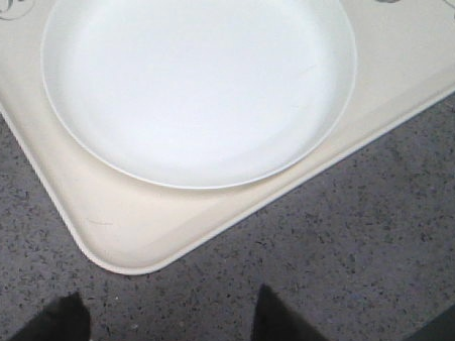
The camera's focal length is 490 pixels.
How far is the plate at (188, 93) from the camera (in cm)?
28.2
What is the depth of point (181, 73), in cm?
31.0
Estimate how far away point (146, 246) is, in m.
0.27
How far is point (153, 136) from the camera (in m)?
0.29
